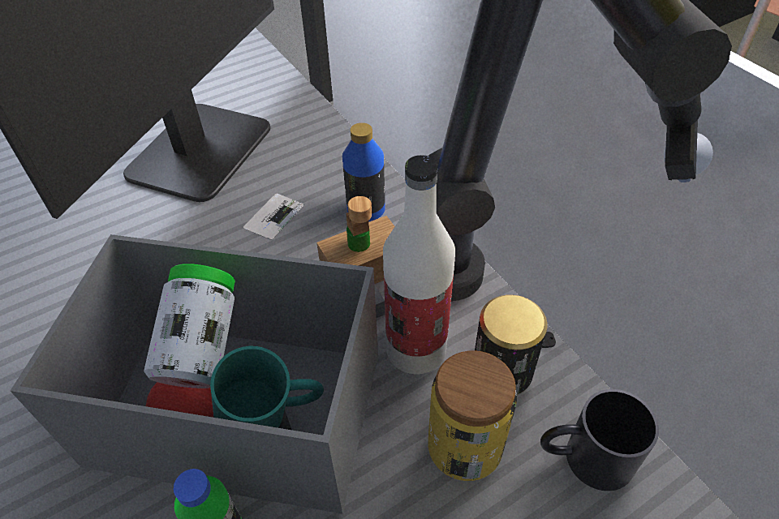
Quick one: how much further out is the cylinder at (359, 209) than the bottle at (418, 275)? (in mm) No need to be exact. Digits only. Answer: 155
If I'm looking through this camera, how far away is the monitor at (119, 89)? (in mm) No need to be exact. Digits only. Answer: 850
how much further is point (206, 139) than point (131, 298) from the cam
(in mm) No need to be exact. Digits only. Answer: 318
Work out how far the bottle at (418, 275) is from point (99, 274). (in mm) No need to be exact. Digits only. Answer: 347
